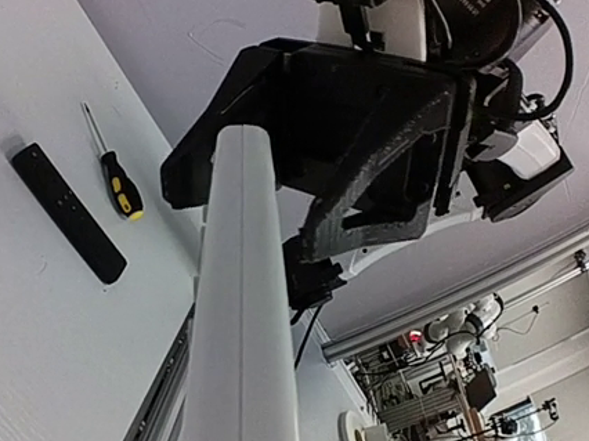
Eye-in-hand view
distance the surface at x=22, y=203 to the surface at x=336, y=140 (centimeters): 29.3
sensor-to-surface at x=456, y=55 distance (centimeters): 23.2
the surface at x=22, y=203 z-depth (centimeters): 35.6
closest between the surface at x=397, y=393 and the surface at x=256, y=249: surface at x=256, y=249
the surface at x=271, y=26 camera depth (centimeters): 67.1
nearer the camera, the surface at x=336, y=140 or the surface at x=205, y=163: surface at x=205, y=163
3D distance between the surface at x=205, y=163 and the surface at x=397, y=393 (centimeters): 332.9
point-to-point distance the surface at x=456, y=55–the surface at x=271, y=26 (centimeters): 49.9
